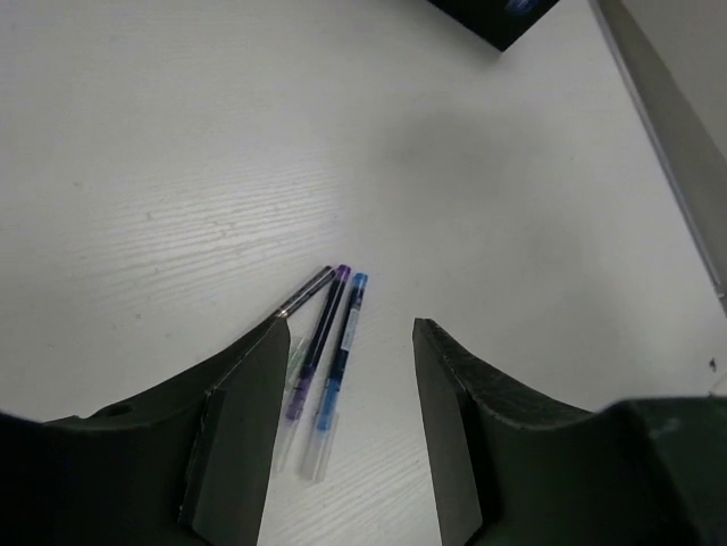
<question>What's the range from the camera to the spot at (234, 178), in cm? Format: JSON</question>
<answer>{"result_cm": 30.0}</answer>
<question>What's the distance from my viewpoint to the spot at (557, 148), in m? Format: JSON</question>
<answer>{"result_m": 0.478}</answer>
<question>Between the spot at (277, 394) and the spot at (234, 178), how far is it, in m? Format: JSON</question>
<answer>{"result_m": 0.204}</answer>
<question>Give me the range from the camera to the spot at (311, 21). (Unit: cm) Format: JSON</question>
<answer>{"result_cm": 36.2}</answer>
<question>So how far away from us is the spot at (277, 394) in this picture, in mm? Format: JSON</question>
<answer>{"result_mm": 135}</answer>
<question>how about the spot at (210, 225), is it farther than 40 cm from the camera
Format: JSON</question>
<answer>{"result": false}</answer>
